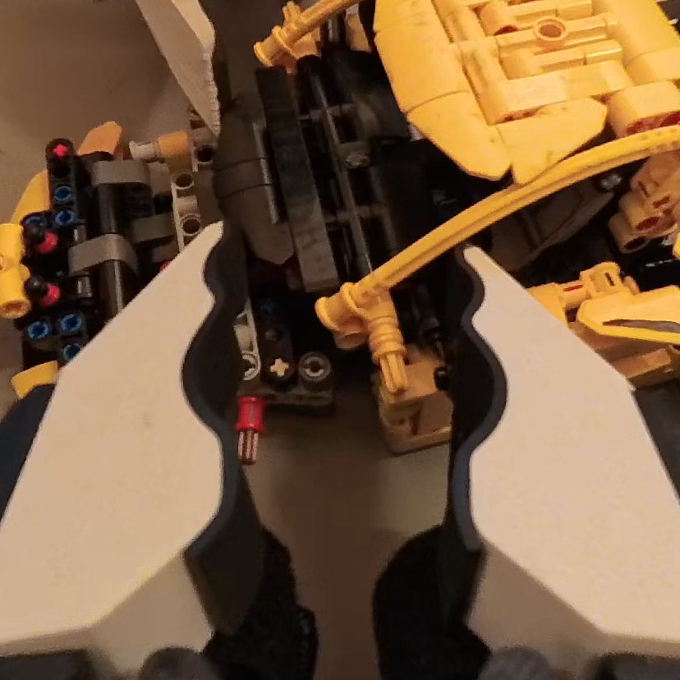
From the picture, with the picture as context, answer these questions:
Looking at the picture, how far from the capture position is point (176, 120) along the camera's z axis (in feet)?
0.723

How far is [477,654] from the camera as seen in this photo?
0.152m

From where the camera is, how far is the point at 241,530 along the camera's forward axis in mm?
80

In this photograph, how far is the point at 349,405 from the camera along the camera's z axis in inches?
7.02

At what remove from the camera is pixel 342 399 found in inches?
7.05

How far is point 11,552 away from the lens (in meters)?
0.072

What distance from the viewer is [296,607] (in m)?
0.157

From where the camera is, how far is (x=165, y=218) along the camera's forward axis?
0.179 m
